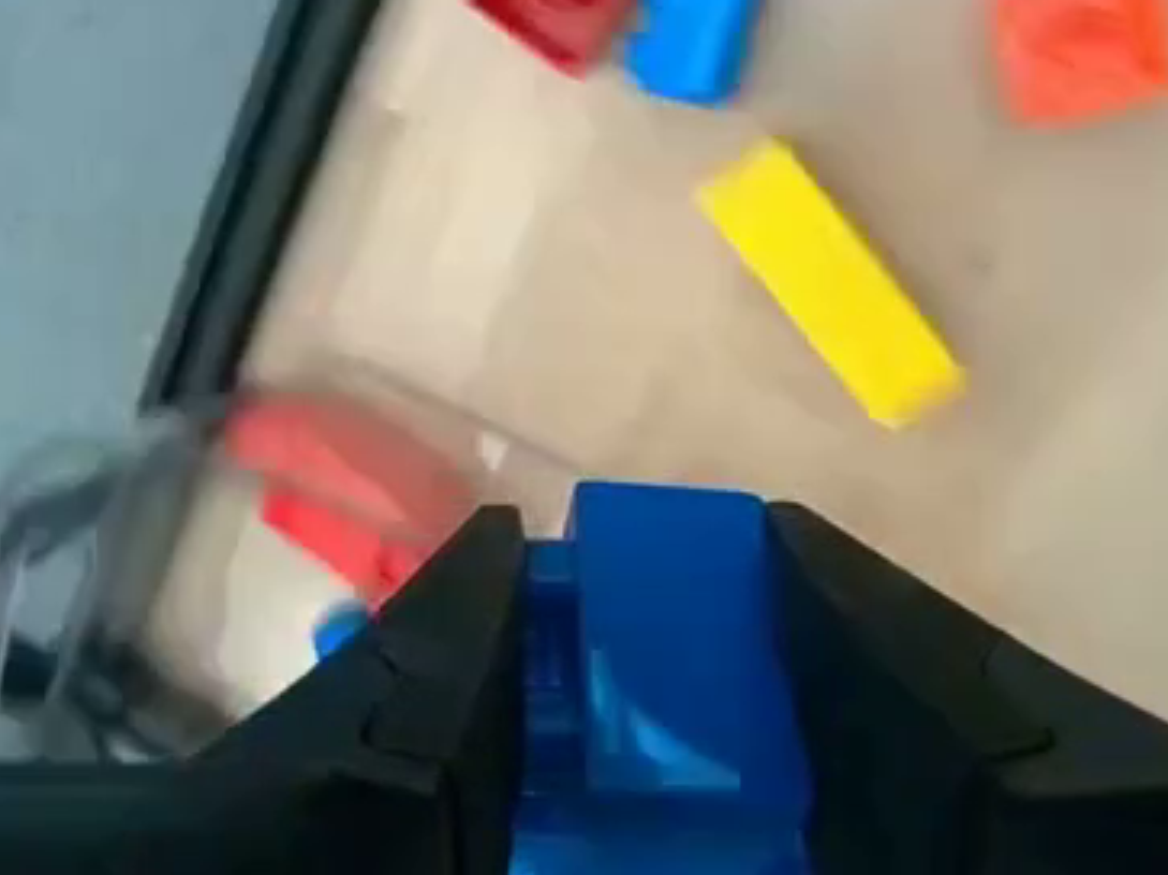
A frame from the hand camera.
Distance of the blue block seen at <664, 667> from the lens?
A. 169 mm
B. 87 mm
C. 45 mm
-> B
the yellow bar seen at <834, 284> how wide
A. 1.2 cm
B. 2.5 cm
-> B
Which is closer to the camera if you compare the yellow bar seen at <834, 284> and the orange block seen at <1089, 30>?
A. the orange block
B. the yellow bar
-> A
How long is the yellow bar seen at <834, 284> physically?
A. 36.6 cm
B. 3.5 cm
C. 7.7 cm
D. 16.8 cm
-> C
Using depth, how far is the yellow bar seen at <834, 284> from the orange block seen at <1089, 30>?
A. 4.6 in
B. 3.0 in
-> B
